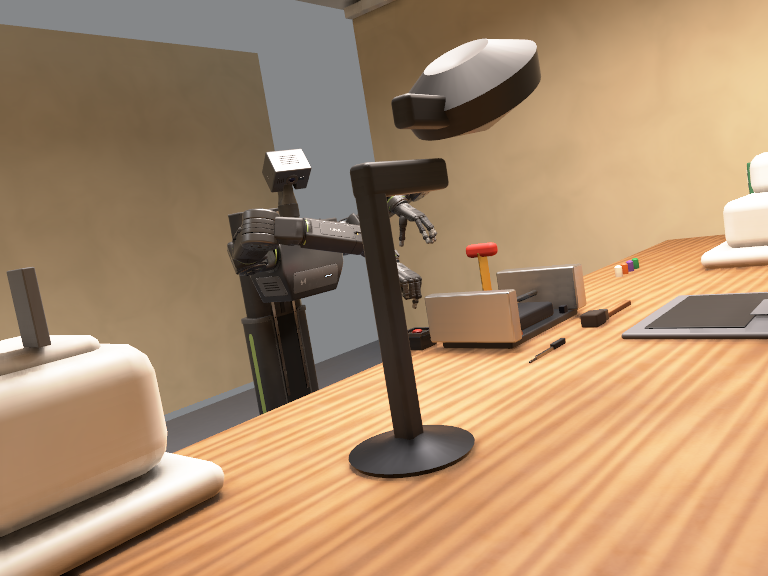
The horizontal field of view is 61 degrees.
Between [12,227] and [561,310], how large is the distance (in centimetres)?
352.4

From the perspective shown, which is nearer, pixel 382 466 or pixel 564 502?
pixel 564 502

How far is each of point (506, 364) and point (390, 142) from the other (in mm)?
3505

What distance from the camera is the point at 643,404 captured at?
1008 millimetres

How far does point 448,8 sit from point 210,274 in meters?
2.569

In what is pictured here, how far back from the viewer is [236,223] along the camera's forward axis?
208.3 cm

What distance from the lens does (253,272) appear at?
1.897 meters

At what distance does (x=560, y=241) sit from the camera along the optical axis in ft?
13.060

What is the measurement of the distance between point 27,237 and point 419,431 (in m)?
3.812

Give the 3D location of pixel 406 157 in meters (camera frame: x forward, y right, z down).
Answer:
(4.598, 0.160, -0.928)

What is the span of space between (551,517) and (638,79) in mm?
3360

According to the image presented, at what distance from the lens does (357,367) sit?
16.832ft

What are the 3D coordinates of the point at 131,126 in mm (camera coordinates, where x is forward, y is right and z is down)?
(4545, -1774, -1135)

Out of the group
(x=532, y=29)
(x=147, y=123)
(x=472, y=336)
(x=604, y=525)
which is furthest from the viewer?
(x=147, y=123)

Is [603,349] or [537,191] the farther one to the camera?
[537,191]

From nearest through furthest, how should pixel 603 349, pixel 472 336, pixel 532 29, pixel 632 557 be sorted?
pixel 632 557 → pixel 603 349 → pixel 472 336 → pixel 532 29

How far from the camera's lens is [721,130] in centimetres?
331.4

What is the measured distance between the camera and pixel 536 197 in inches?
158.54

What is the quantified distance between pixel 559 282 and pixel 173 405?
3640mm

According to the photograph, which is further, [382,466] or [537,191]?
[537,191]

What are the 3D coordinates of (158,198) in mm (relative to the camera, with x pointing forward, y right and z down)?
(4675, -1630, -647)

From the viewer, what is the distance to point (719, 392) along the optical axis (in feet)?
3.303

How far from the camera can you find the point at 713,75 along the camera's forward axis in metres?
3.291
